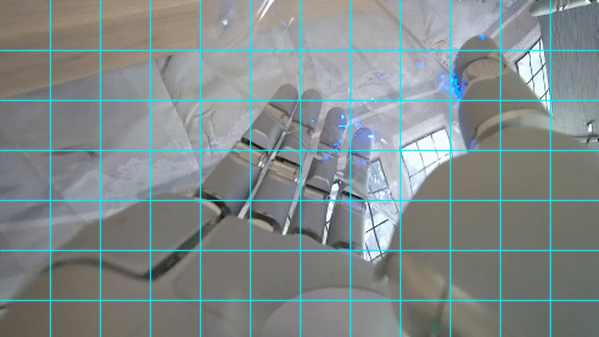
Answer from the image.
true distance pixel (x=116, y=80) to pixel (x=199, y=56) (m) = 0.123
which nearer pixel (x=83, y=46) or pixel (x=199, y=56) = pixel (x=83, y=46)
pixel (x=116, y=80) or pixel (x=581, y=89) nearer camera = pixel (x=116, y=80)
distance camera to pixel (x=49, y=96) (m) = 0.411
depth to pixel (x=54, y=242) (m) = 0.430
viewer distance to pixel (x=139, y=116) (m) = 0.451
